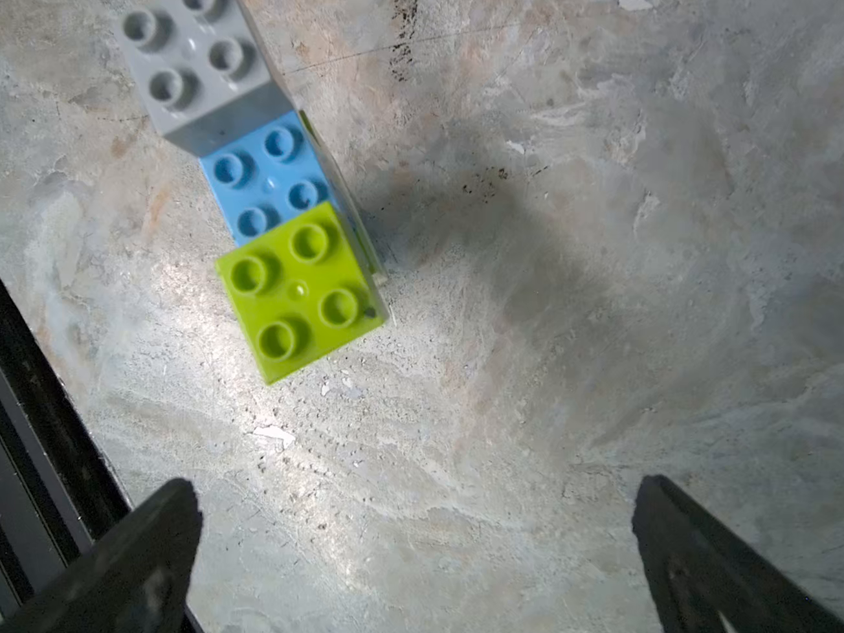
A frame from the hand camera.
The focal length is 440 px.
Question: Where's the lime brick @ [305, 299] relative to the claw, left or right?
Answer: Left

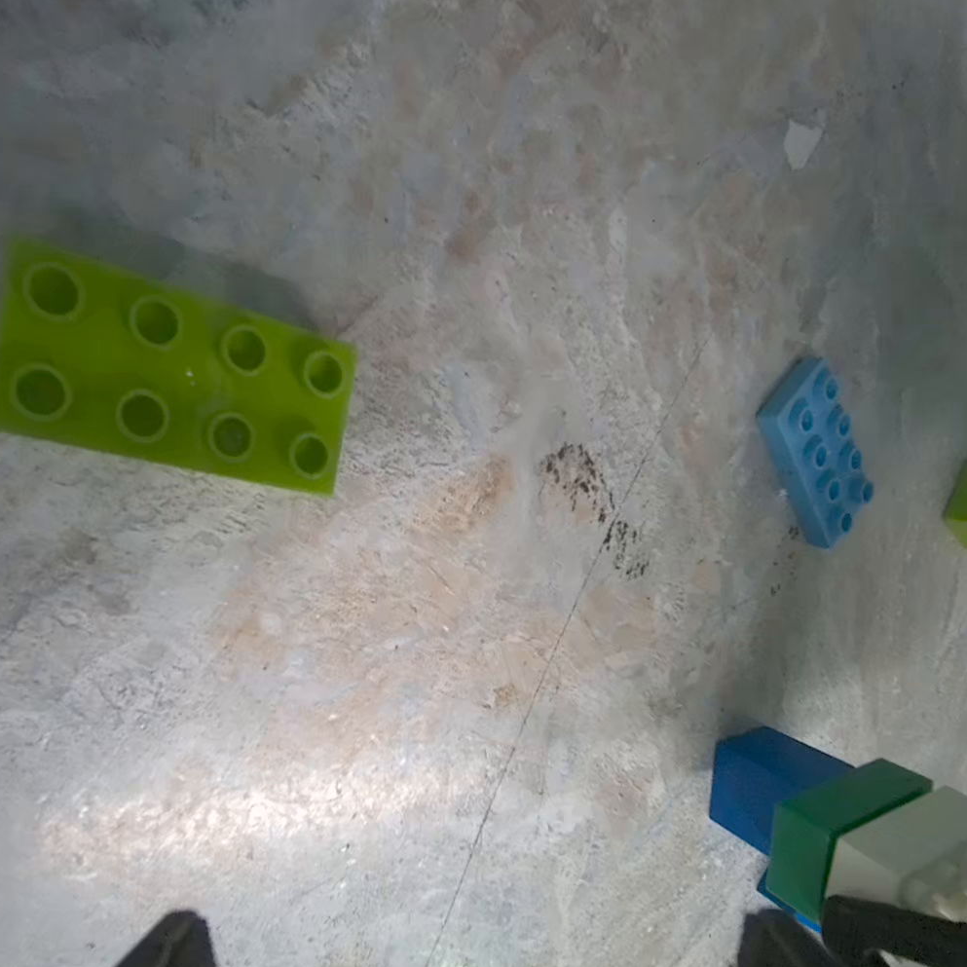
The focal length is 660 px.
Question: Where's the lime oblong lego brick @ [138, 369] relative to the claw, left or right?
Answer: Left

